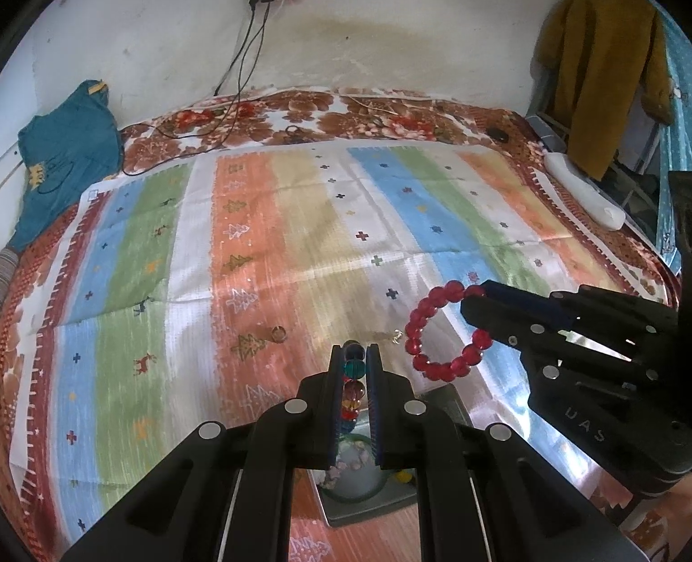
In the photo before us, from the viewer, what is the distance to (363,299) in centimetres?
35.3

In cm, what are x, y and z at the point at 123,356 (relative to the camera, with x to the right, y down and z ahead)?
(-27.8, 9.2, 25.4)

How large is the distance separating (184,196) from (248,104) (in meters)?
0.482

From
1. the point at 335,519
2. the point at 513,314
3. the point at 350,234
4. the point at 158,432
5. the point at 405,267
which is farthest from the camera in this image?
the point at 350,234

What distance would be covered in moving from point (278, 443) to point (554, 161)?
1.176 metres

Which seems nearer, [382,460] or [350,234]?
[382,460]

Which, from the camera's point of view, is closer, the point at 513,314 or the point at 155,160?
the point at 513,314

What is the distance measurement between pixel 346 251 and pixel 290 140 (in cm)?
43.1

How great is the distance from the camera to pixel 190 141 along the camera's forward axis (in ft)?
1.993

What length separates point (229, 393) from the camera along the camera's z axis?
10.00 inches

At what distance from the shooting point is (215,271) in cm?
35.7

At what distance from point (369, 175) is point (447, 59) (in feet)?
2.410

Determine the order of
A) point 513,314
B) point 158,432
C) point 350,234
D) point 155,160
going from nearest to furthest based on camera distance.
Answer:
point 513,314
point 158,432
point 350,234
point 155,160

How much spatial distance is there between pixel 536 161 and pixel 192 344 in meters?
1.172

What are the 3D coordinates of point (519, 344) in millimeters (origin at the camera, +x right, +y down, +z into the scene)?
(78, 29, 106)

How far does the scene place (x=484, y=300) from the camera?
5.10 inches

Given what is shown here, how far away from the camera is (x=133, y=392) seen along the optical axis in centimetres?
23.0

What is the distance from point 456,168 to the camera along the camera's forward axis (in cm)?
65.6

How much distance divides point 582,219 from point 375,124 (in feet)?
2.374

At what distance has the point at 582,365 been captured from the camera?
76 mm

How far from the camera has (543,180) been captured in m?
0.696

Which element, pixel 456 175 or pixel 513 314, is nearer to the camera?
pixel 513 314

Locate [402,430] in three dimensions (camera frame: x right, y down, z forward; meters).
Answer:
(0.016, 0.042, 0.069)
